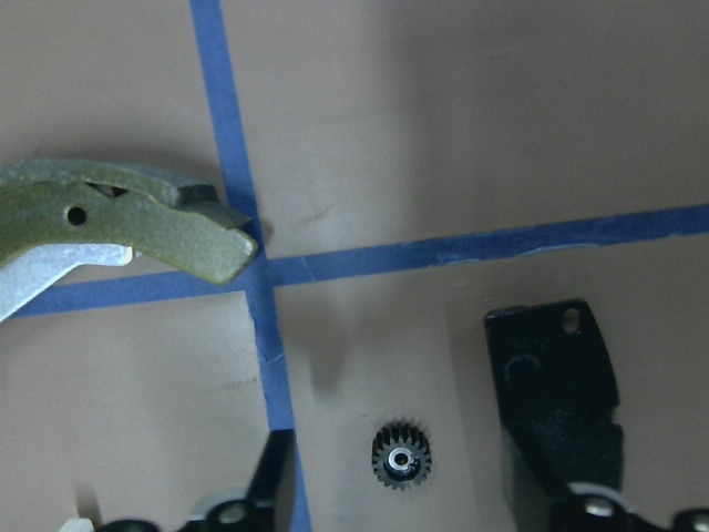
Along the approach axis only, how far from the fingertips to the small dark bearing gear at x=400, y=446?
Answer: 0.026 m
